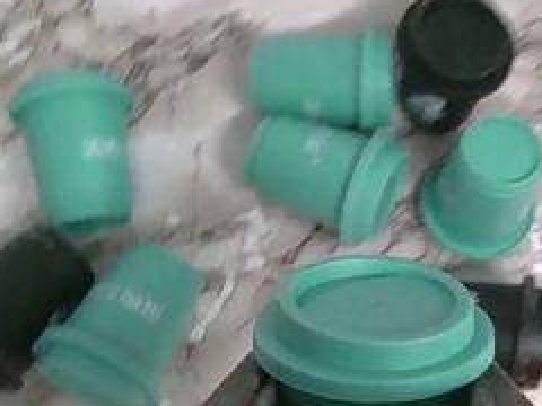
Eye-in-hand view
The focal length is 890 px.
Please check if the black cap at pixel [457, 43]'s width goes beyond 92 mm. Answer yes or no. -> no
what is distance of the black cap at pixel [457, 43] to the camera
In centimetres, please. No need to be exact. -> 26
